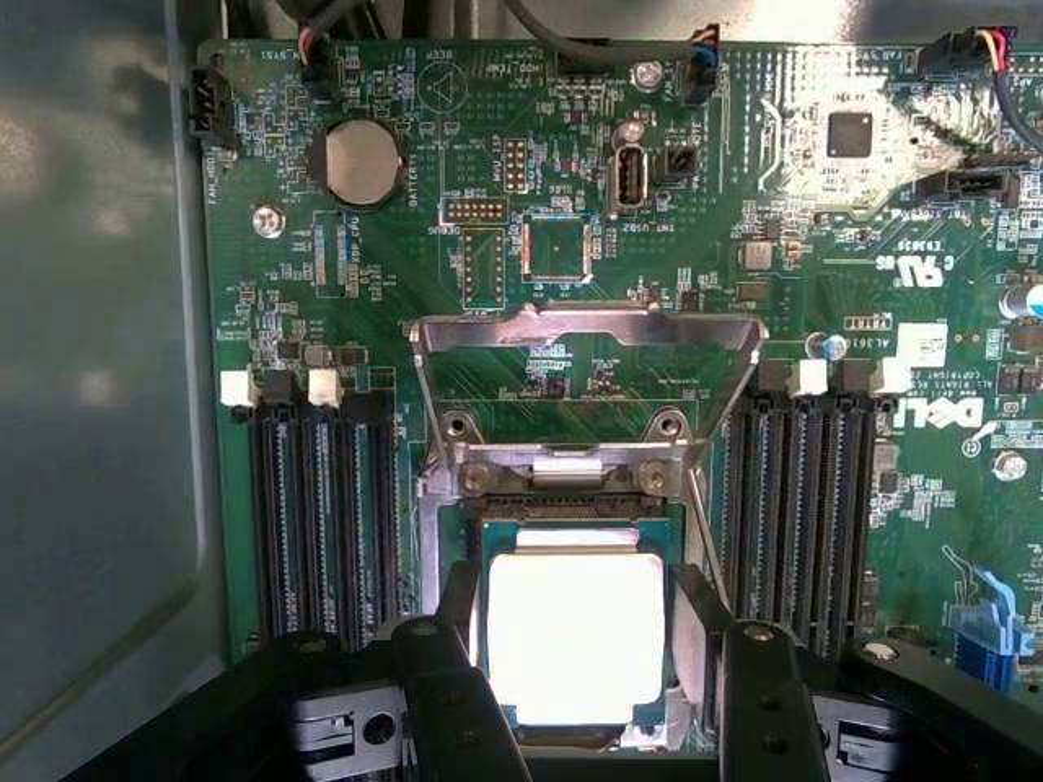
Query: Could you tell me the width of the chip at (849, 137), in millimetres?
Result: 11 mm
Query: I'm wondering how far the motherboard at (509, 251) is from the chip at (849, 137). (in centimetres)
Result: 9.0 cm
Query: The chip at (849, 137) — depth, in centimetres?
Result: 15.9 cm
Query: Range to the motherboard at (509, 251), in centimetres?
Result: 16.2 cm
